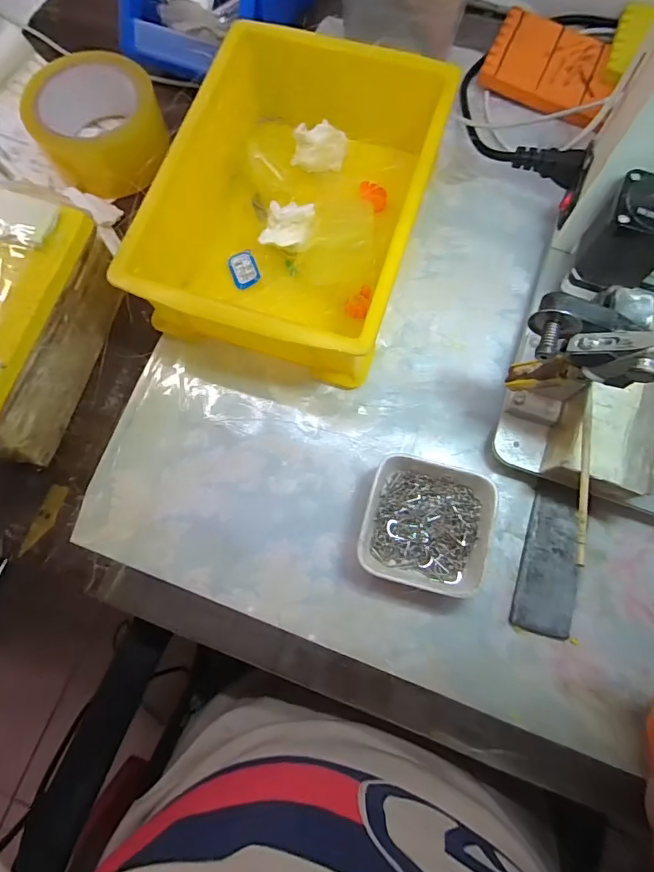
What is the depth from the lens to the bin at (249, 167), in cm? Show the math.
Opposite edges: (337, 38), (237, 347)
Physical span across the line of sight ~ 24.7 cm
Span in the image = sqrt((337 - 237)**2 + (347 - 38)**2) = 325 px
Focal length ~ 480 px
Distance = focal length * physical span / span in the image = 480 * 24.7 / 325 = 36.5 cm
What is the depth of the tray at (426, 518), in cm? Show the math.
Opposite edges: (365, 510), (488, 542)
Physical span across the line of sight ~ 8.5 cm
Span in the image = sqrt((488 - 365)**2 + (542 - 510)**2) = 127 px
Distance = focal length * physical span / span in the image = 480 * 8.5 / 127 = 32.1 cm
